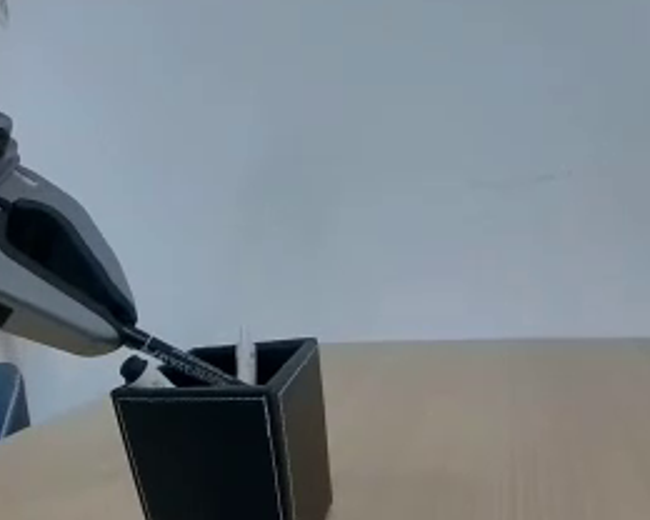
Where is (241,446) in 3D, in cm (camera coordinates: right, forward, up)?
(-3.1, 13.8, -7.4)

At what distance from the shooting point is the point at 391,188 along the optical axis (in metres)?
0.658

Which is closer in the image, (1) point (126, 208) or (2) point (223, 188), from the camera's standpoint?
(2) point (223, 188)

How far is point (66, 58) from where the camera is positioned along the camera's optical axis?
0.898m

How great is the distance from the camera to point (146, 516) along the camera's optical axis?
15.2 centimetres

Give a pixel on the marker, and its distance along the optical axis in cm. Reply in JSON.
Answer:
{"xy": [173, 361], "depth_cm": 17.8}

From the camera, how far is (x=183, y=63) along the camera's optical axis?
76.7 cm

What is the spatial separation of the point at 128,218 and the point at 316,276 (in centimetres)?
50.1

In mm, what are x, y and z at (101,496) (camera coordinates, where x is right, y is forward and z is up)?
(-172, 226, -189)

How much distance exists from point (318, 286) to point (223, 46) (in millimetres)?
508

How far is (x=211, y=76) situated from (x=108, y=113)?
12.54 inches

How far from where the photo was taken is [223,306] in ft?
2.595

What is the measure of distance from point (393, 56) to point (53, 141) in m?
0.939

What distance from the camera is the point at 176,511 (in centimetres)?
14.7

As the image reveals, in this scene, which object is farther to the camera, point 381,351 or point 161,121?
point 161,121

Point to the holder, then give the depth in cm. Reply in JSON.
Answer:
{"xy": [223, 466], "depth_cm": 14.0}

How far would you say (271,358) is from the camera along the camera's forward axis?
0.215 metres

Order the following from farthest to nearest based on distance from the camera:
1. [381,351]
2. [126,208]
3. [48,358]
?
[48,358]
[126,208]
[381,351]

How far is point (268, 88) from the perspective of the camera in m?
0.712
